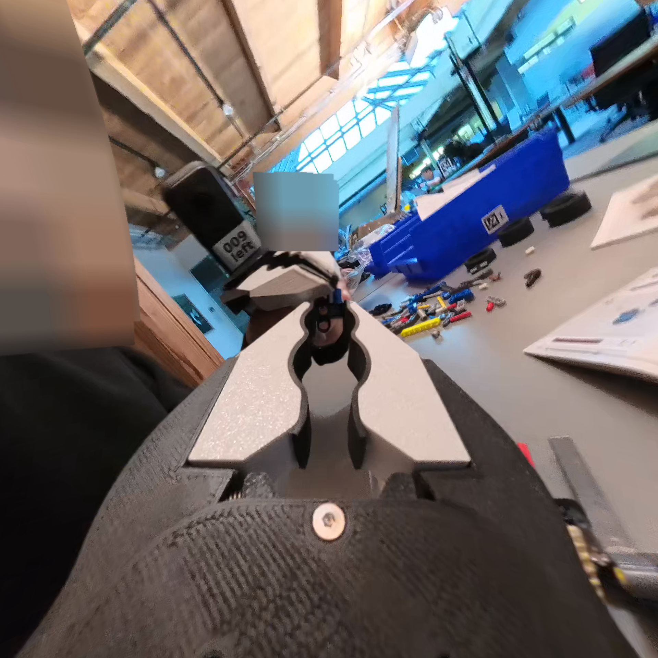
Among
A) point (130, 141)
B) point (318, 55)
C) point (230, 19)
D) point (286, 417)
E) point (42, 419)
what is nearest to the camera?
point (286, 417)

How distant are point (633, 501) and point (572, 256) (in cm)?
25.5

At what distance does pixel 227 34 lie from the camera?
117.13 inches

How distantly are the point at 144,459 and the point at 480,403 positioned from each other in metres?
0.20

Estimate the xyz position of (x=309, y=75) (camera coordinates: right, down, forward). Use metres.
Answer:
(-0.306, -4.000, 4.357)

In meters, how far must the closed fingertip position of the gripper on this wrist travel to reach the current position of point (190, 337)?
0.84

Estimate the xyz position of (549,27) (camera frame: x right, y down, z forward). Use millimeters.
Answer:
(3369, -4612, 4224)

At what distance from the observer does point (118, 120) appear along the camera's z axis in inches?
116.86

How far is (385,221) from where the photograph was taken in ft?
5.55

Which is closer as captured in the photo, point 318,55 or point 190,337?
point 190,337

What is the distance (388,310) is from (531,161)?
32.4 centimetres

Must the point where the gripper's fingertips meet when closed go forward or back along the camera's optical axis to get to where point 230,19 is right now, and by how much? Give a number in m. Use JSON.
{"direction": "forward", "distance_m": 2.700}

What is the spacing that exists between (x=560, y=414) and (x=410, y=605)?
15.7 cm

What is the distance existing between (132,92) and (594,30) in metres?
6.03

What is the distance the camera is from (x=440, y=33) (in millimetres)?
4003

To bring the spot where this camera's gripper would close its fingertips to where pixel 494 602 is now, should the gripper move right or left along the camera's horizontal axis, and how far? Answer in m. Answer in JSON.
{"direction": "right", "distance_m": 0.024}

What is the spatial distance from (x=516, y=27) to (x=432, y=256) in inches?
269.31

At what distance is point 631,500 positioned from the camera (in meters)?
0.10

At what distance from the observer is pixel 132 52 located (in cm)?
253.3

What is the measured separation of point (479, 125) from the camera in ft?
15.51

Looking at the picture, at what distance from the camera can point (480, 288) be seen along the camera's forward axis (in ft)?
1.12

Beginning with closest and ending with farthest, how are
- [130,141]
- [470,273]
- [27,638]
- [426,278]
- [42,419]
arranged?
1. [27,638]
2. [42,419]
3. [470,273]
4. [426,278]
5. [130,141]

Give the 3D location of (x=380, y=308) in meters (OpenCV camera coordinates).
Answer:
(0.101, -0.040, 0.539)

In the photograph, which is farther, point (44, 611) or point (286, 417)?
point (44, 611)

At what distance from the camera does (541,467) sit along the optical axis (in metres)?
0.13

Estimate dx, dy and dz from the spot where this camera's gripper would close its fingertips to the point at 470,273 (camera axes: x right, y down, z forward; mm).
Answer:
(213, -69, 264)

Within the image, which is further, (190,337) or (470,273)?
(190,337)
